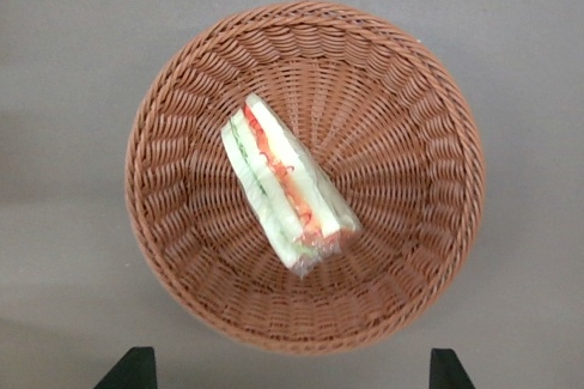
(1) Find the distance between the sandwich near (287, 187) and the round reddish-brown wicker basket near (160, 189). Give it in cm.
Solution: 13.3 cm.
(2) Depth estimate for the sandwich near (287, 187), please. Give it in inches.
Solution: 13.0 in.
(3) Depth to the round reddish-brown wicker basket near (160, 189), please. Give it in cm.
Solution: 39.6 cm.
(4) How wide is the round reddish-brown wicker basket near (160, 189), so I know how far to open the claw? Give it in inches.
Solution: 11.3 in.
